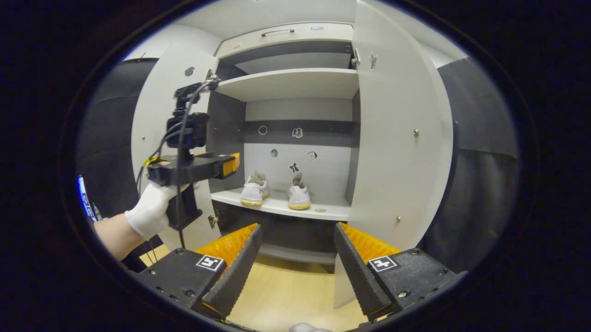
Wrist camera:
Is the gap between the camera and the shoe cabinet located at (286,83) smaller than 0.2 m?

no

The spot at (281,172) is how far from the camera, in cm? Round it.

69 cm

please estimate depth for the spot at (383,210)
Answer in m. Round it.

0.17 m

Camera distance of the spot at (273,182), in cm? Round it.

71 cm

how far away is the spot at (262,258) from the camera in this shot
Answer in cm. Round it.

52 cm

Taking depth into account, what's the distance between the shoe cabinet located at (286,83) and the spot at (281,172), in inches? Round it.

17 in

